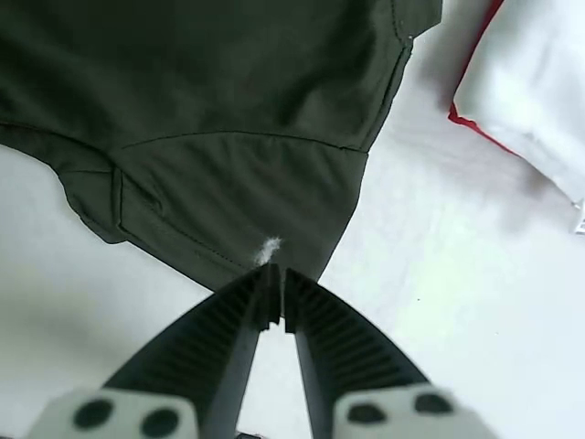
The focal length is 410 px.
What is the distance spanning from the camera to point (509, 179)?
23.1cm

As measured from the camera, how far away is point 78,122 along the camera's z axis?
0.214m

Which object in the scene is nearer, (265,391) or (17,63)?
(17,63)

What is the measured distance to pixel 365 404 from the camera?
7.6cm

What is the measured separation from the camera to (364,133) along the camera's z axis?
0.716ft

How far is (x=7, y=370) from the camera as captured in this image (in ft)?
0.822

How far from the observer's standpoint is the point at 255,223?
23.2cm

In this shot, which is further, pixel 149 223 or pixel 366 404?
pixel 149 223

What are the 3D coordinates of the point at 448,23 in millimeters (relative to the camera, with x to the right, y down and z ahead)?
(74, -100, 210)

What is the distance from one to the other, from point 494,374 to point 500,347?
19mm

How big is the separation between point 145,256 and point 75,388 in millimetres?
98

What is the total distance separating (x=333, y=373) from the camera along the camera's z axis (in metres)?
0.087

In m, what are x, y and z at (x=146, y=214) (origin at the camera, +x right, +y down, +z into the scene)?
(-0.086, -0.003, 0.229)

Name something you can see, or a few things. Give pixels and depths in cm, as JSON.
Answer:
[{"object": "hem", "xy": [302, 263], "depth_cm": 23.8}]

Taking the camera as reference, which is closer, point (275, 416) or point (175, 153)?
point (175, 153)

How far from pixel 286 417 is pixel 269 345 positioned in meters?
0.052

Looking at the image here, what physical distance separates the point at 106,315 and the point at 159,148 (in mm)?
105

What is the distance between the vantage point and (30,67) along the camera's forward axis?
207 millimetres
